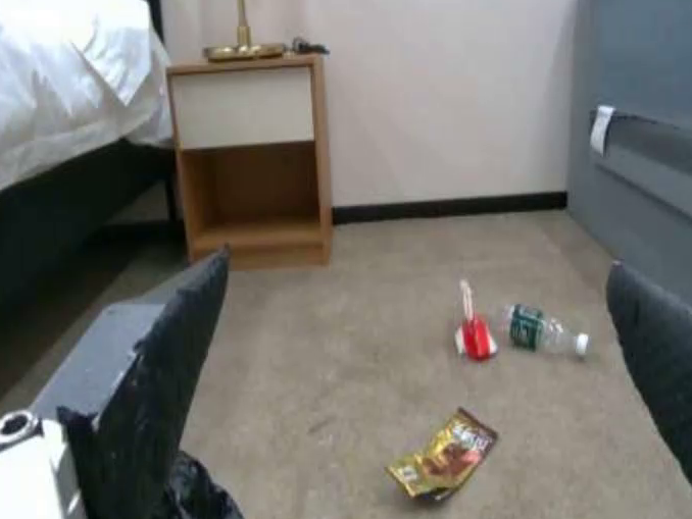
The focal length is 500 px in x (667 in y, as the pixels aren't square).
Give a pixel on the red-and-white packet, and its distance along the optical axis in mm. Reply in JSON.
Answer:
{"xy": [474, 326], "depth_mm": 1027}

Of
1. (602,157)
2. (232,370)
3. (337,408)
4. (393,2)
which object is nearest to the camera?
(337,408)

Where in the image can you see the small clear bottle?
[546, 330]

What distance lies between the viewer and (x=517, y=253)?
4.708ft

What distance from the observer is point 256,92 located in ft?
4.438

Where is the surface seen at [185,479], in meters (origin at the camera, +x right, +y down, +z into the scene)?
(-0.101, 0.105, 0.321)

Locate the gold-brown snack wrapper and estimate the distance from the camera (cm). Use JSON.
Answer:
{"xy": [444, 453], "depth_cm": 76.7}

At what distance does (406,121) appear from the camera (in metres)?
1.694

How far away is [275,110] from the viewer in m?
1.366

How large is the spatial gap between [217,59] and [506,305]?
909mm

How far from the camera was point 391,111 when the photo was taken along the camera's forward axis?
1689 mm

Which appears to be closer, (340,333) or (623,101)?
(340,333)

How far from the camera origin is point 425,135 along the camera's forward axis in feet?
5.581

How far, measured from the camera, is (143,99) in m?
1.171

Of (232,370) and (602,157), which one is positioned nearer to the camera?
(232,370)

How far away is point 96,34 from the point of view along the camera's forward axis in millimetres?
1057

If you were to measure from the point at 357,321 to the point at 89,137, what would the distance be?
0.630 metres

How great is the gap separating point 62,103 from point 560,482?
38.67 inches

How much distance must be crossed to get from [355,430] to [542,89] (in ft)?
3.993

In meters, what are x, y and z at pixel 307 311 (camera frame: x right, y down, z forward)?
(-0.089, 0.097, 1.237)
